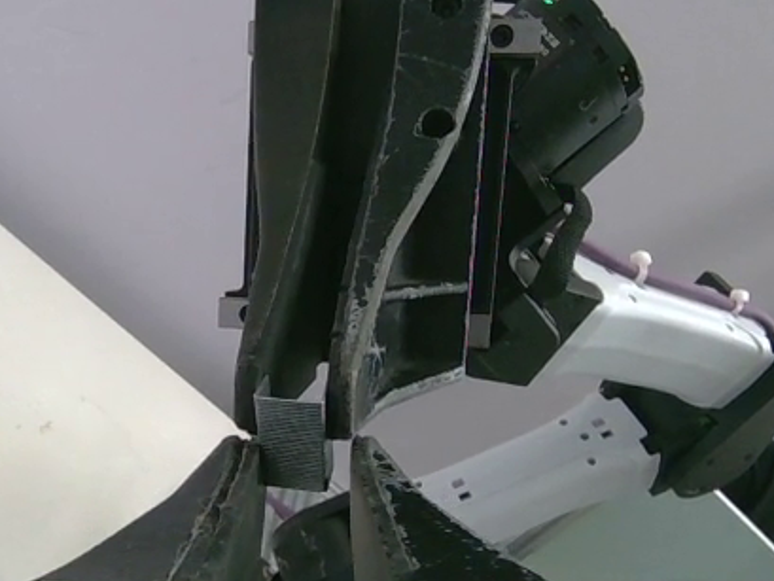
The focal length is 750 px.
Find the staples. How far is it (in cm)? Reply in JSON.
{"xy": [296, 438], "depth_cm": 13.1}
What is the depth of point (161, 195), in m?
0.73
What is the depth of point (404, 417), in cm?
80.5
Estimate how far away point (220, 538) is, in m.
0.09
